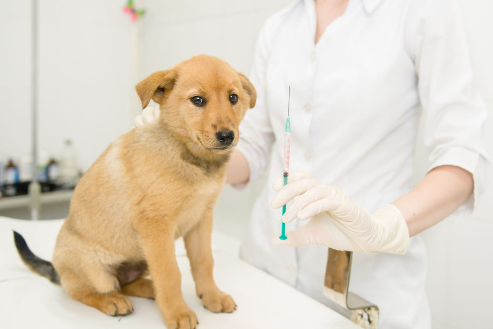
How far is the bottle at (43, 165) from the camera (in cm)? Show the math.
Edges: (43, 149), (42, 181)
Physical size ~ 24.7 cm
Size in the image = sqrt((43 - 42)**2 + (181 - 149)**2) = 32 px
Focal length ~ 390 px
Distance = focal length * physical size / size in the image = 390 * 24.7 / 32 = 301.0 cm
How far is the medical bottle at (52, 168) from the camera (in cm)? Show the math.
Edges: (53, 157), (52, 182)
Physical size ~ 19.7 cm
Size in the image = sqrt((53 - 52)**2 + (182 - 157)**2) = 25 px
Distance = focal length * physical size / size in the image = 390 * 19.7 / 25 = 307.3 cm
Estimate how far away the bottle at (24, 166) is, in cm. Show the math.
Edges: (23, 155), (25, 181)
Physical size ~ 20.1 cm
Size in the image = sqrt((25 - 23)**2 + (181 - 155)**2) = 26 px
Distance = focal length * physical size / size in the image = 390 * 20.1 / 26 = 301.5 cm
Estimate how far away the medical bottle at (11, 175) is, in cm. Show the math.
Edges: (12, 159), (9, 196)
Physical size ~ 27.6 cm
Size in the image = sqrt((12 - 9)**2 + (196 - 159)**2) = 37 px
Distance = focal length * physical size / size in the image = 390 * 27.6 / 37 = 290.9 cm
